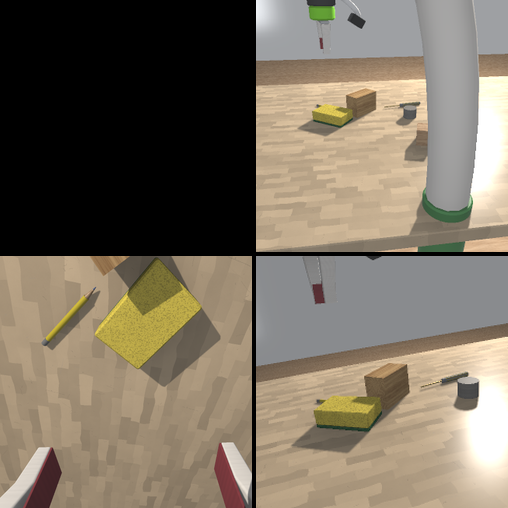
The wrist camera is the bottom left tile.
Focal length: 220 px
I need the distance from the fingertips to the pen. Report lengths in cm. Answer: About 22.0 centimeters.
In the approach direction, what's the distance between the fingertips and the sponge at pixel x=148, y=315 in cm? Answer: About 17.3 centimeters.
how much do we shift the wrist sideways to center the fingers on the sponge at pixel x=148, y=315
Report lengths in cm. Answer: Right by 0.7 centimeters.
